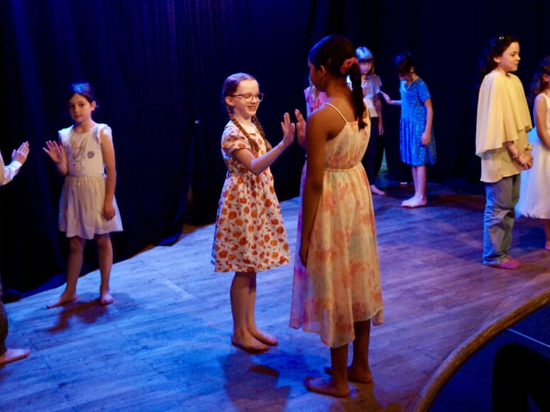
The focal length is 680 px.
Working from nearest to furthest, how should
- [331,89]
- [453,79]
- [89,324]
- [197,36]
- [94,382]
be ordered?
[331,89] < [94,382] < [89,324] < [197,36] < [453,79]

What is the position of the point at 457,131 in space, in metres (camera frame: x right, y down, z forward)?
(1.96, -0.81, 7.39)

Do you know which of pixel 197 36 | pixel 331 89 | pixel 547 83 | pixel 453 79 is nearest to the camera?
pixel 331 89

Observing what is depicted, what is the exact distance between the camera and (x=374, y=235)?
286 centimetres

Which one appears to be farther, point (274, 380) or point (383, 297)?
point (383, 297)

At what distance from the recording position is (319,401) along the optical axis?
2876mm

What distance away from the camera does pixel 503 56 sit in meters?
4.25

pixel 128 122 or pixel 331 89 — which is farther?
pixel 128 122

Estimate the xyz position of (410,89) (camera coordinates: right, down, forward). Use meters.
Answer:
(1.22, -1.05, 6.20)

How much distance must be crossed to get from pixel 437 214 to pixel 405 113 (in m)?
1.02

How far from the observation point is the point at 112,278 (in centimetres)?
466

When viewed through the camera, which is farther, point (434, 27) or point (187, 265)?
point (434, 27)

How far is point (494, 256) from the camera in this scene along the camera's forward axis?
4.52 meters

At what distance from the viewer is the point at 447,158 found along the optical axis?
24.4 ft

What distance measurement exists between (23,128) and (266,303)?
1.95m

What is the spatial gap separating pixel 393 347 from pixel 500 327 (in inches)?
25.0

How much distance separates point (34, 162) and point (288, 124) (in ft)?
7.62

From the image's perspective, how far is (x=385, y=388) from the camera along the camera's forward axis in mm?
2955

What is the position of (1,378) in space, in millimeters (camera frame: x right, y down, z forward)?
(-1313, 828, 3207)

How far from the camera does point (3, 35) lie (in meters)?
4.21

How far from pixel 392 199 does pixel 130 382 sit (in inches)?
160

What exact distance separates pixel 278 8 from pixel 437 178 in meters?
2.51

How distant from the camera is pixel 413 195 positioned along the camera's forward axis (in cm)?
679
